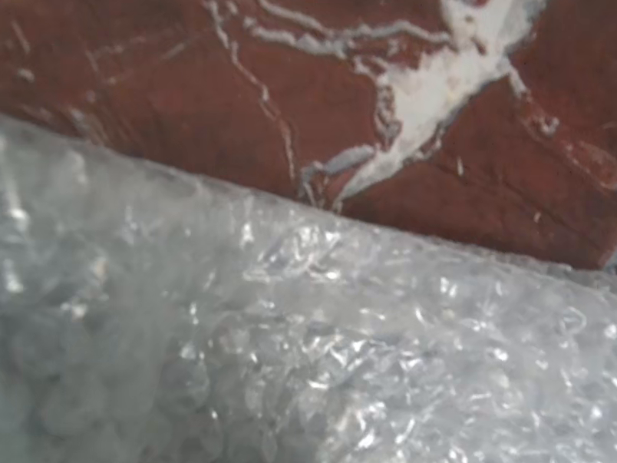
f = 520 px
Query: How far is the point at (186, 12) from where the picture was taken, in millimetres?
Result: ~102 millimetres
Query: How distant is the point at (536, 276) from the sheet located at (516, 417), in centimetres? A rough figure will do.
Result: ~3 centimetres
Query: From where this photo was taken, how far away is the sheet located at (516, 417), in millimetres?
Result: ~115 millimetres
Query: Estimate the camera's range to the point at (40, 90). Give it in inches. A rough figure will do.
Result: ~4 inches
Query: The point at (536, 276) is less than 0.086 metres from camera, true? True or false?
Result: false
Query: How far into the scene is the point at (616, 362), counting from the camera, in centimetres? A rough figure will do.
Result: ~13 centimetres
